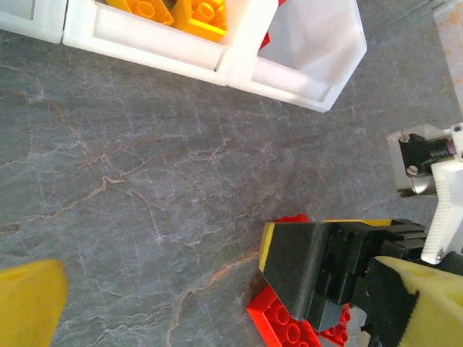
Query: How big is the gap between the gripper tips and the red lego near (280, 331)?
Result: 16.4 cm
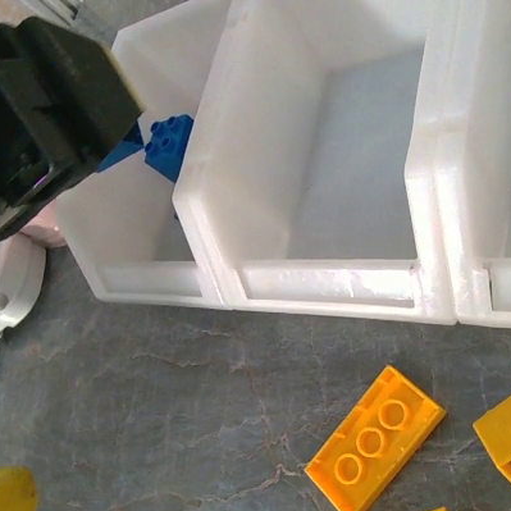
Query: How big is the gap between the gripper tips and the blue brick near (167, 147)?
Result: 28.2 cm
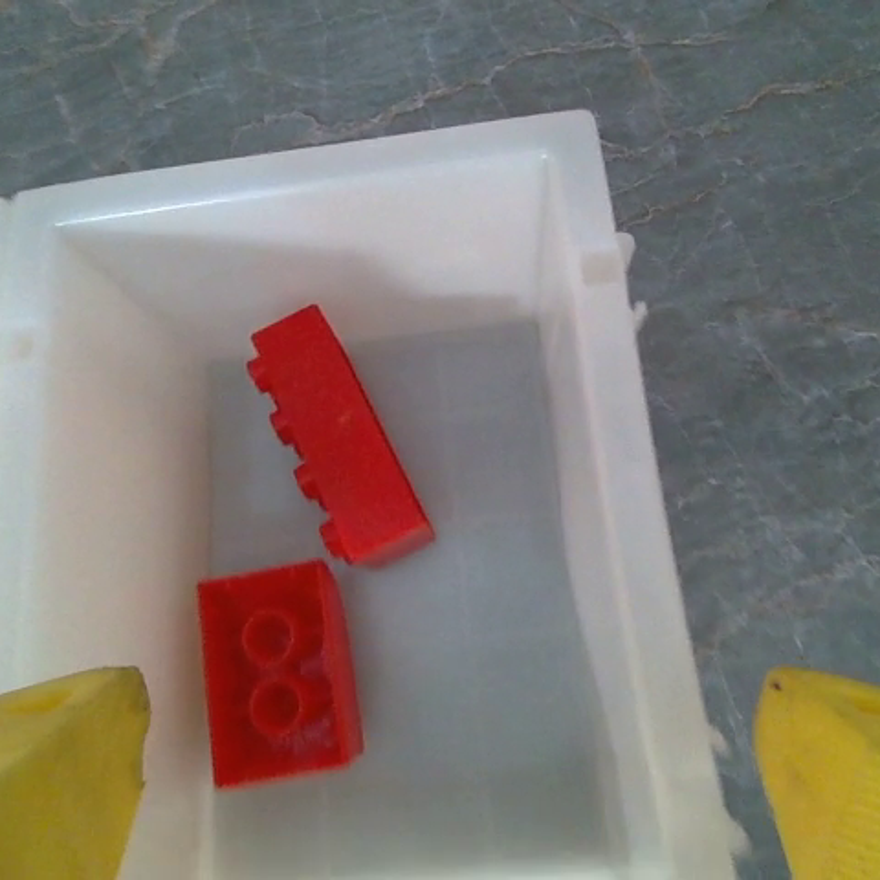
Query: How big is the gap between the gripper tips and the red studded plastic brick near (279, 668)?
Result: 9.3 cm
